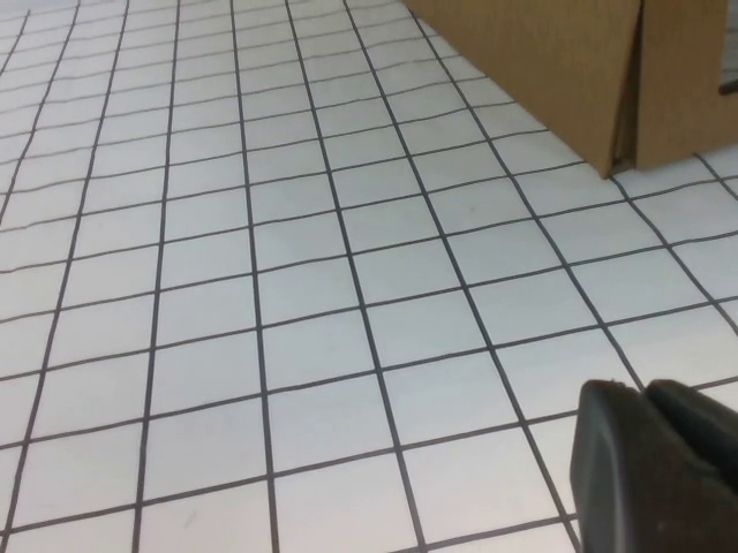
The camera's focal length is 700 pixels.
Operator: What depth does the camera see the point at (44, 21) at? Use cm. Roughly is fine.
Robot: 62 cm.
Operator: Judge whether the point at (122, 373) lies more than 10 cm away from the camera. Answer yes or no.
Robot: Yes.
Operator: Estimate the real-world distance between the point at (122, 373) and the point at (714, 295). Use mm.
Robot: 229 mm.
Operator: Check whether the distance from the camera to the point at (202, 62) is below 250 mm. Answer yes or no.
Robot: No.
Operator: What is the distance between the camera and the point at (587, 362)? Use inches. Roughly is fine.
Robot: 10 in.
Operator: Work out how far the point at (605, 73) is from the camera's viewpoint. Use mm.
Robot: 305 mm.
